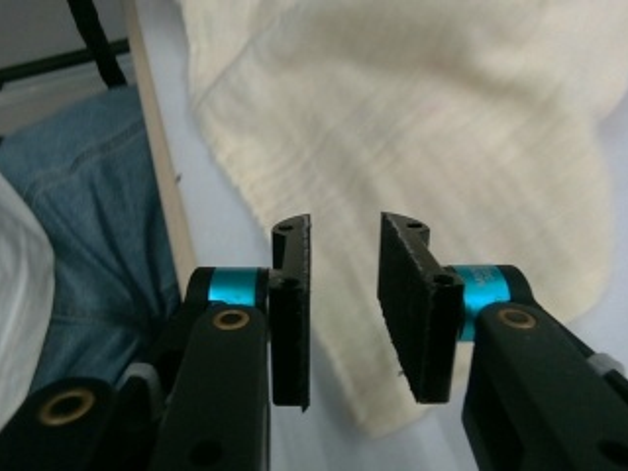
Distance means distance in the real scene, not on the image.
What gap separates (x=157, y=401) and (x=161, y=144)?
0.163 metres

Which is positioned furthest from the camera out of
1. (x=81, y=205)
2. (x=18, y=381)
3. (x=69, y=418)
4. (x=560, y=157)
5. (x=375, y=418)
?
(x=81, y=205)

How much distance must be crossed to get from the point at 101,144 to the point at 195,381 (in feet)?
0.992

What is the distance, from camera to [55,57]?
53.18 inches

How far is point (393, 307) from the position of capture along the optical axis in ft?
0.309

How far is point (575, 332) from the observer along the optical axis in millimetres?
138

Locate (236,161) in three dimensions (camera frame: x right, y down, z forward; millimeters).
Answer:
(-35, -33, 190)

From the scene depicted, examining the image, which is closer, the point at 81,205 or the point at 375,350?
the point at 375,350

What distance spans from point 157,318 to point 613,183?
10.54 inches

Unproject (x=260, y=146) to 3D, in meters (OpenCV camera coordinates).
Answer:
(-0.025, -0.041, 0.193)

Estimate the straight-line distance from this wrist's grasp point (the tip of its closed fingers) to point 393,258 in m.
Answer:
0.021

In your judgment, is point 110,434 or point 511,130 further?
point 511,130

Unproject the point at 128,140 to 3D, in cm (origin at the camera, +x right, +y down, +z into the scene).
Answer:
(-13.6, -7.0, 30.8)

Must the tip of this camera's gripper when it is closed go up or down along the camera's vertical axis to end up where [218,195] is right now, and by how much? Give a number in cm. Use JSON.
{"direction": "up", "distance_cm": 2.4}

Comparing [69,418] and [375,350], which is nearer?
[69,418]

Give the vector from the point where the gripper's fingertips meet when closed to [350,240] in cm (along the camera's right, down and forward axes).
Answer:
(0.8, -0.5, 5.0)

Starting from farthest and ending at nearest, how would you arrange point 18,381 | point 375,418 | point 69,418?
point 18,381, point 375,418, point 69,418

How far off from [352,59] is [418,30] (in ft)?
0.109

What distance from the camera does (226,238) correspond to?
0.554 feet

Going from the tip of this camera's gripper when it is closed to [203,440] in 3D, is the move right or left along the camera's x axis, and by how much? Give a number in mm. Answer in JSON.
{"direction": "left", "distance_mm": 18}

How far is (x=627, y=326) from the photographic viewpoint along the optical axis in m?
0.137

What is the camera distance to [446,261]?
0.154 meters

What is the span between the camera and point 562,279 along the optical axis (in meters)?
0.147

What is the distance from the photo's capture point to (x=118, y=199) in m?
0.300

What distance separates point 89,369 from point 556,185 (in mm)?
255

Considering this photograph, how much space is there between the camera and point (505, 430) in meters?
0.062

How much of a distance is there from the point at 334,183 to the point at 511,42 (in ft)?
0.345
